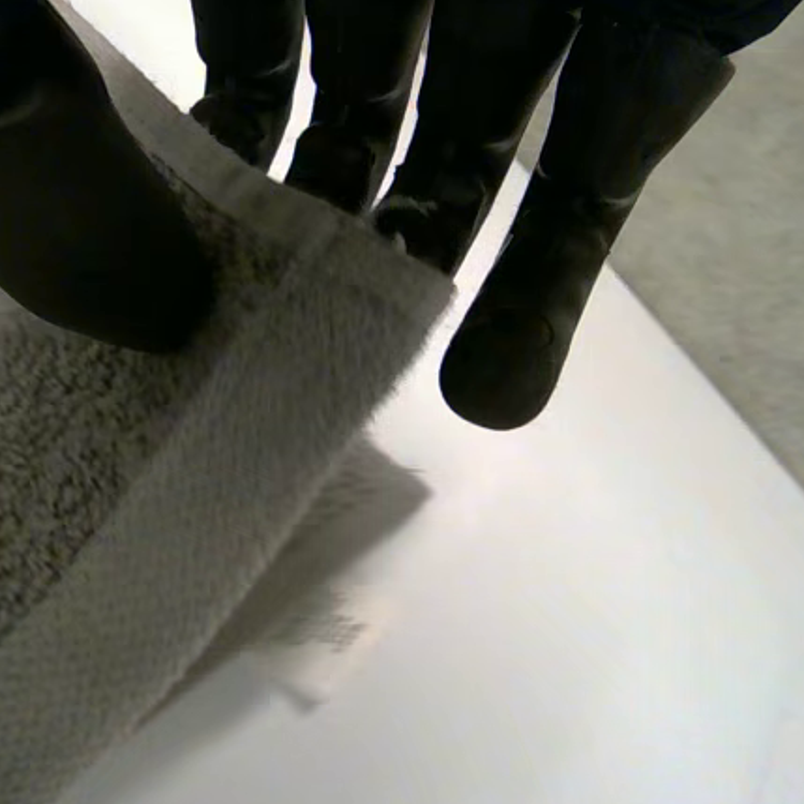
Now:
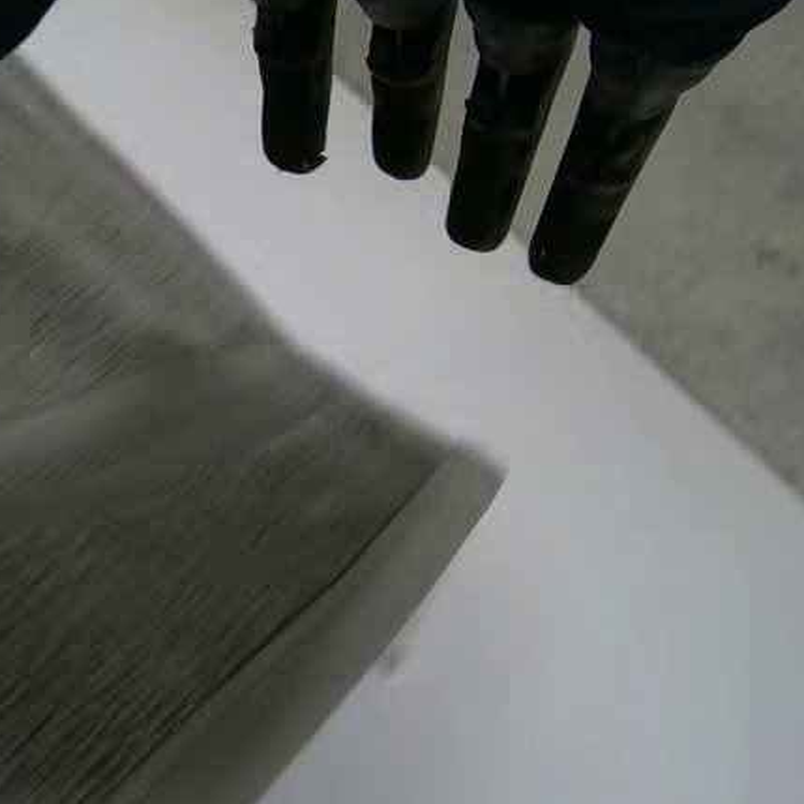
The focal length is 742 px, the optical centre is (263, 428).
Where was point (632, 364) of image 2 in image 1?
[693, 392]
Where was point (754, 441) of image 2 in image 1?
out of view
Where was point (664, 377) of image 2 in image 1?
[728, 411]
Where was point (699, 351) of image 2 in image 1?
[774, 387]
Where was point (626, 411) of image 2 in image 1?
[674, 443]
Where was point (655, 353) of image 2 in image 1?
[723, 383]
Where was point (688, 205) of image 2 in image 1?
[786, 224]
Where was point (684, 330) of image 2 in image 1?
[760, 363]
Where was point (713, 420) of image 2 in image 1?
[776, 465]
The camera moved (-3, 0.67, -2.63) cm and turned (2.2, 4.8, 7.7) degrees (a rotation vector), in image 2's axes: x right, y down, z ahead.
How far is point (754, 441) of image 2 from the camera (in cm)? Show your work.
In image 1: out of view, so can't triangulate
Depth ~ 57.0 cm
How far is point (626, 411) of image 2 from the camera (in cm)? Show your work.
In image 1: (674, 443)
Lens distortion: small
Corrected for the turn = (674, 443) rotated by (-2.2, -4.8, -7.7) degrees = (597, 421)
Shift in x = 597 - 626 = -29 px
Pixels from centre = 597 - 263 = 334 px
Depth = (focal length * move right - pixels from centre * move ahead) / shift = (742 * (-3) - 334 * (-2.63)) / (-29) = (-2226 - (-878.42)) / (-29) = -1347.58 / (-29) = 46.5 cm
